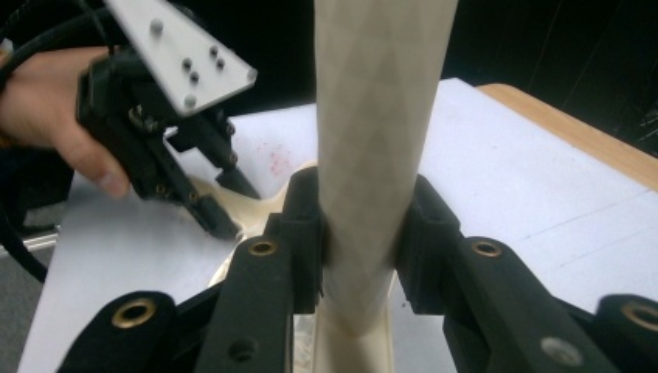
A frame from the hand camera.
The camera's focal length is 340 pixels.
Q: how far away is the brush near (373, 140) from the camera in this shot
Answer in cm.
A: Roughly 6.6 cm from the viewpoint.
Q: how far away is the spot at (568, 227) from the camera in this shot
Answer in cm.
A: That's 27.0 cm.
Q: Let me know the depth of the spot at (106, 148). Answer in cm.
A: Depth: 20.2 cm.
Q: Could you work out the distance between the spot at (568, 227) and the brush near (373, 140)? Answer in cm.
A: About 27.9 cm apart.
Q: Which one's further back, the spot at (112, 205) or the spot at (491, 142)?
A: The spot at (491, 142) is farther.
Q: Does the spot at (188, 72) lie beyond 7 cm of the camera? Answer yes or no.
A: yes
